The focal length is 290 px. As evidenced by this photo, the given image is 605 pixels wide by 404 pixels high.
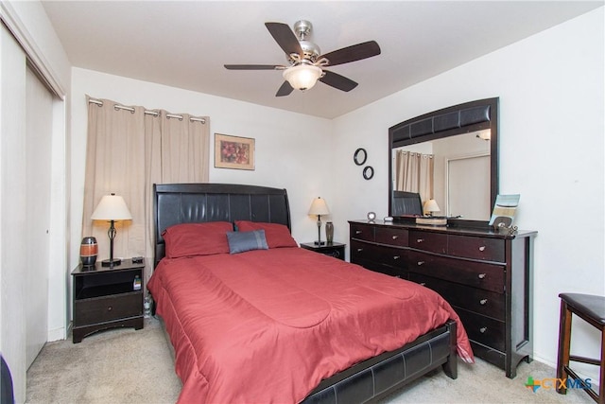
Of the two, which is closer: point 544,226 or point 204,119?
point 544,226

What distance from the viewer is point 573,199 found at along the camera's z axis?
7.07 ft

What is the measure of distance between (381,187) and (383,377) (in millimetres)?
2586

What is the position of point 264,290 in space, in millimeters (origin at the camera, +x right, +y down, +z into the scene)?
(-243, 564, 1840)

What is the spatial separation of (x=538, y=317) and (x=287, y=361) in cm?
225

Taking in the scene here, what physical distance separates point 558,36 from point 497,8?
2.07 feet

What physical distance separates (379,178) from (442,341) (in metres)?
2.32

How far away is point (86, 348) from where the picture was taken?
2428 mm

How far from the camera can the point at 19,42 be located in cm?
172

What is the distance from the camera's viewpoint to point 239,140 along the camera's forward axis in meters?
3.90

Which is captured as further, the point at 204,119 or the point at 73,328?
the point at 204,119

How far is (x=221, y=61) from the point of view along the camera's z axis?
9.27 feet

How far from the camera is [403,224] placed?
3.09 metres

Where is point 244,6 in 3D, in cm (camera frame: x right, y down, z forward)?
(-41, -137, 202)

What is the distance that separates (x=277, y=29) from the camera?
1623 mm

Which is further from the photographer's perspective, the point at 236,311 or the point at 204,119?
the point at 204,119

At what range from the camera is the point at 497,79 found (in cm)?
260

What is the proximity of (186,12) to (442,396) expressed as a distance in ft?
10.3

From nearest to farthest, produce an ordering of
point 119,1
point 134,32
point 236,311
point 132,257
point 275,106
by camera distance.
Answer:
point 236,311 < point 119,1 < point 134,32 < point 132,257 < point 275,106

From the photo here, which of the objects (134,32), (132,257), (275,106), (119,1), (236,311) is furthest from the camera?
(275,106)

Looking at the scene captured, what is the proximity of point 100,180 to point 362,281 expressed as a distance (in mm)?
2827

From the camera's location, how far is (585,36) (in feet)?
6.91

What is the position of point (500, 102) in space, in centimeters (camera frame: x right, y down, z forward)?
(177, -88, 258)
